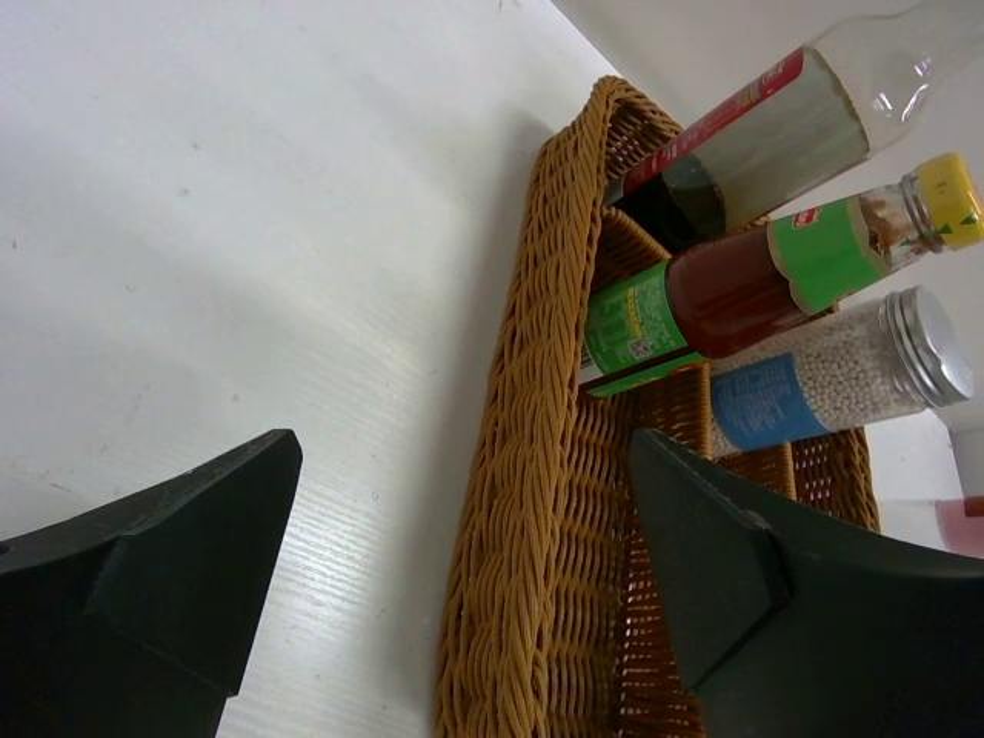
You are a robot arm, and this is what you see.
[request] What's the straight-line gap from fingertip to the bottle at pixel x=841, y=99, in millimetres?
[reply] 249 millimetres
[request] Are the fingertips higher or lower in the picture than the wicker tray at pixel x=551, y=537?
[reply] higher
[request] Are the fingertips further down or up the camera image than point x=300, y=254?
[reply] down
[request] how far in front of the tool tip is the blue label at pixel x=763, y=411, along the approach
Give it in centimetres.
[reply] 10.7 centimetres
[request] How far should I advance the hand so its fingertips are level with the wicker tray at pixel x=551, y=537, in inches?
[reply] 0.4 inches
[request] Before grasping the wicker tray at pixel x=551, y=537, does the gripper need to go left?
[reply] no
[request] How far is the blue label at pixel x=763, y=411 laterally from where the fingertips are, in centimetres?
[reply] 15.6 centimetres right
